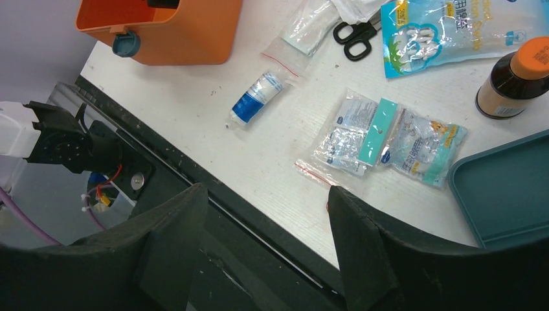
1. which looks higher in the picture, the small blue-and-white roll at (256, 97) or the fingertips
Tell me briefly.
The small blue-and-white roll at (256, 97) is higher in the picture.
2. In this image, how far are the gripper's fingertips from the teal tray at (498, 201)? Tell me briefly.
Roughly 267 millimeters.
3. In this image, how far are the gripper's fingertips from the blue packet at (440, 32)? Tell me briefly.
Roughly 297 millimeters.
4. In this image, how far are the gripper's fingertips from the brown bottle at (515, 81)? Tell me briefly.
Roughly 233 millimeters.
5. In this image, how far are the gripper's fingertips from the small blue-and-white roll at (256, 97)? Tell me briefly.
Roughly 260 millimeters.
